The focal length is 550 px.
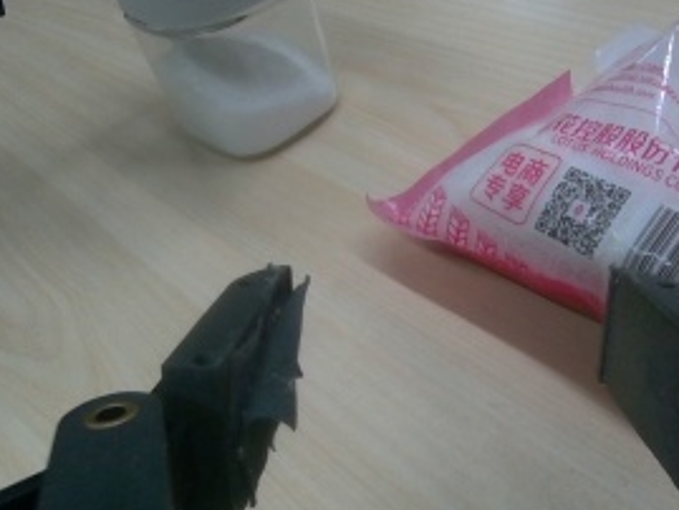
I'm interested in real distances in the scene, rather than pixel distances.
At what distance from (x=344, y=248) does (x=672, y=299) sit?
0.155 meters

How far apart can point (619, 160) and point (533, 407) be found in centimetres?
7.7

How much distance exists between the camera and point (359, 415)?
0.566 feet

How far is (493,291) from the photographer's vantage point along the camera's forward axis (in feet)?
0.629

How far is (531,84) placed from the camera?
27.2cm

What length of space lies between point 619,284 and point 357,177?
0.176m

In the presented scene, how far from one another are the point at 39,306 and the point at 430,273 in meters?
0.162

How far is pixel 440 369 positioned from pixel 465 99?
0.510ft

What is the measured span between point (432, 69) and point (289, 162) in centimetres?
10.0

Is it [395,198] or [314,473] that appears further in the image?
[395,198]

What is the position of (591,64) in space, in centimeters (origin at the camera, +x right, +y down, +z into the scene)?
(13.1, -9.9, 27.4)

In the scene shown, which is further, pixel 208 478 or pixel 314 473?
pixel 314 473

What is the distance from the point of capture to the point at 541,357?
171 millimetres

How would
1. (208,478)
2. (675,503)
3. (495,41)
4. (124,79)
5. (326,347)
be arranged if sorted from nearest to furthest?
(208,478)
(675,503)
(326,347)
(495,41)
(124,79)

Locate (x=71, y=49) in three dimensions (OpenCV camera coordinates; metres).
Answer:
(-0.191, -0.149, 0.419)

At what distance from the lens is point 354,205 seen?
0.783 feet

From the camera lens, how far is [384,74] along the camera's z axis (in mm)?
308

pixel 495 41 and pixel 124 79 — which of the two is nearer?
pixel 495 41

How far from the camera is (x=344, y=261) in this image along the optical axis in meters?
0.218

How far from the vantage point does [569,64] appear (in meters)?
0.278

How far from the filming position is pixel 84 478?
5.8 cm

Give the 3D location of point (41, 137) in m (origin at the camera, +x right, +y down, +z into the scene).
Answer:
(-0.171, -0.068, 0.337)

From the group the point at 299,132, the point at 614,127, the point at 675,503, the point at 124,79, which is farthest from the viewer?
the point at 124,79
